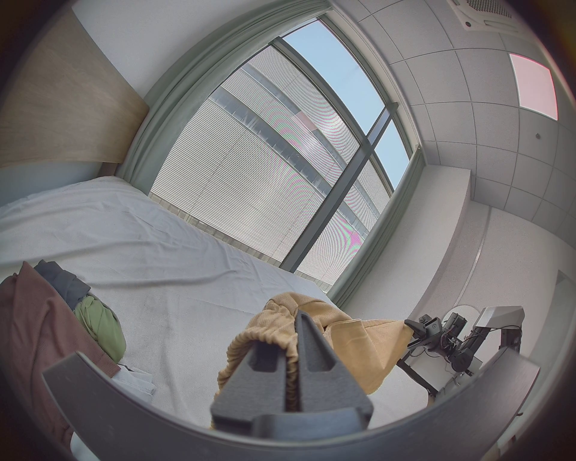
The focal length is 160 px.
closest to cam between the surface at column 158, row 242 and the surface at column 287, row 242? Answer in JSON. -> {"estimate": "surface at column 158, row 242"}
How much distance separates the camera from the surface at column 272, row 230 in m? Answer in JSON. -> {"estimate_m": 1.40}
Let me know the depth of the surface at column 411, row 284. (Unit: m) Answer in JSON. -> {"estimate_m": 1.53}
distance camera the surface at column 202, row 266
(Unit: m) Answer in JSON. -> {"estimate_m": 0.62}
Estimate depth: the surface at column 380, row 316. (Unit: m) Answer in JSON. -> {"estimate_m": 1.60}
